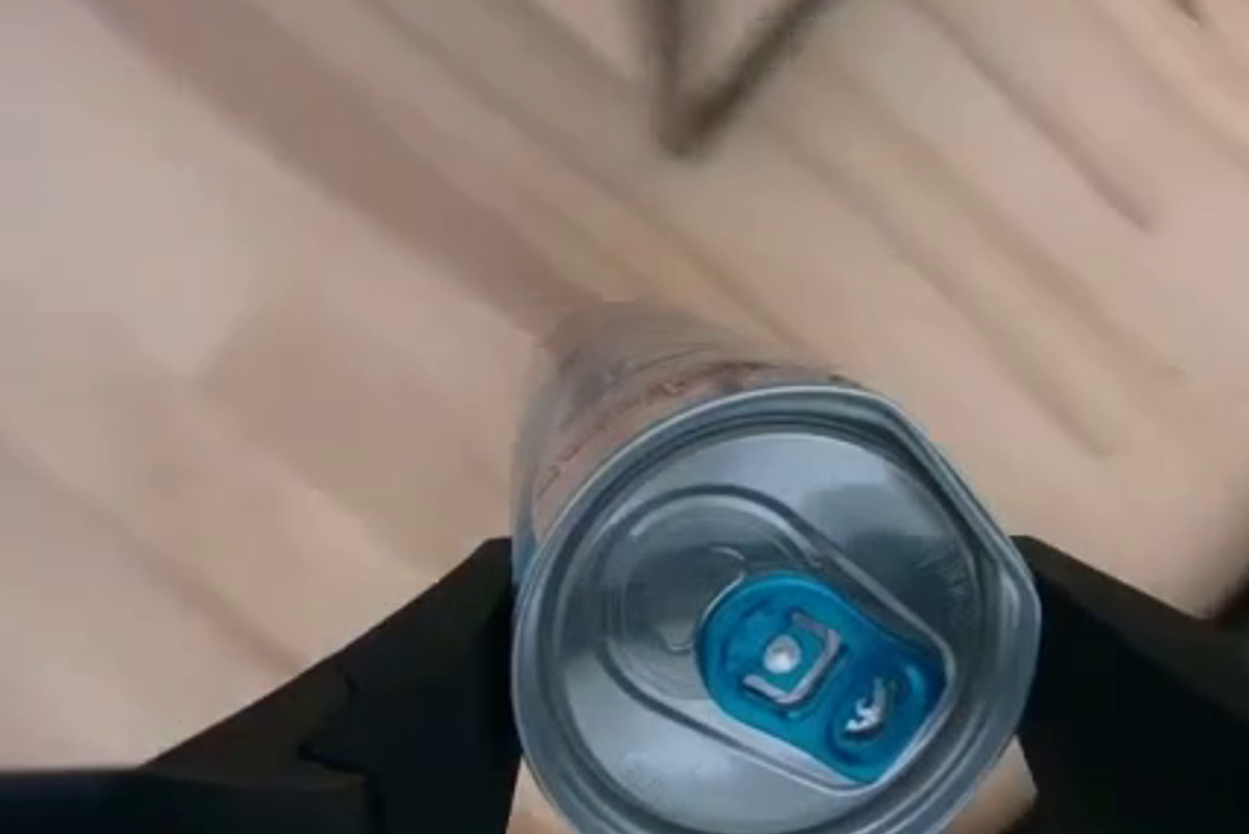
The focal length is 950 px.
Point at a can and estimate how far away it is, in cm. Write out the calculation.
Pixel: (776, 613)
Opposite edges: (519, 599), (1037, 606)
Apparent span = sqrt((1037 - 519)^2 + (606 - 599)^2) = 518 px
True span: about 5.0 cm
Distance = focal length * true span / apparent span = 950 * 5.0 / 518 = 9.2 cm
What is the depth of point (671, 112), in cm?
25.6
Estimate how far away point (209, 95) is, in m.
0.25
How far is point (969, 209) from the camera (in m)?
0.26
